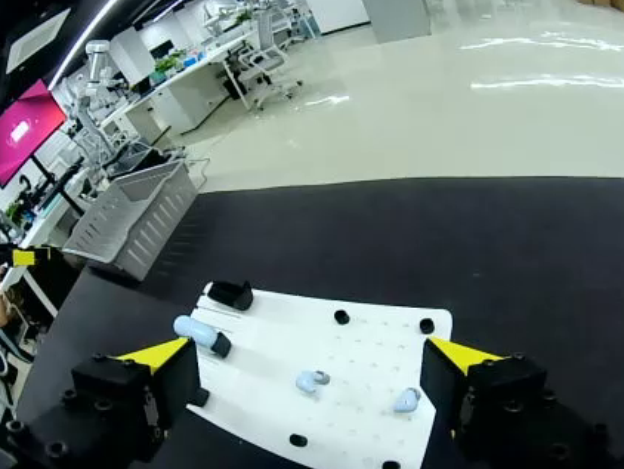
Say the depth of pixel (534, 11). [feet] -> 8.6 ft
Say the depth of pixel (550, 364). [feet] -> 0.6 ft
Say the depth of pixel (311, 133). [feet] -> 7.5 ft
